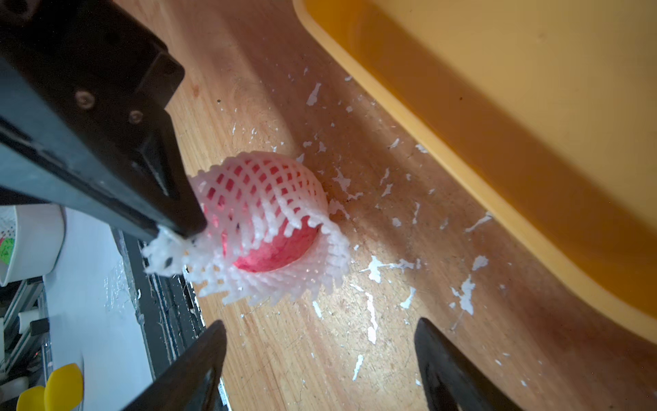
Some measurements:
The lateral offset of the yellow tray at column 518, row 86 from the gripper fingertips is 11.0 cm right.
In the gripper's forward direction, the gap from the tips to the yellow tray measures 8.0 cm.
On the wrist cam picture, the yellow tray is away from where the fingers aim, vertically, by 8.4 cm up.
